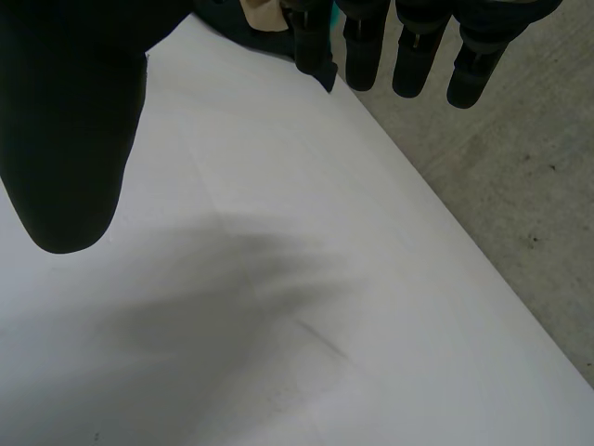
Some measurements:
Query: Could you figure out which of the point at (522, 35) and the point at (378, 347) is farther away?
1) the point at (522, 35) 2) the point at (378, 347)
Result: 1
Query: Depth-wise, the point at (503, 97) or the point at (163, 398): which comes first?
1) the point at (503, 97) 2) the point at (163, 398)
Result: 2
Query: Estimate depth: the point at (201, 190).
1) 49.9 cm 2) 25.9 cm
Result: 2
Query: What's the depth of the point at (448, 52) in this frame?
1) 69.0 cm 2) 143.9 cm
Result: 1
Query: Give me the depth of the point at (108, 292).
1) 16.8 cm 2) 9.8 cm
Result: 1
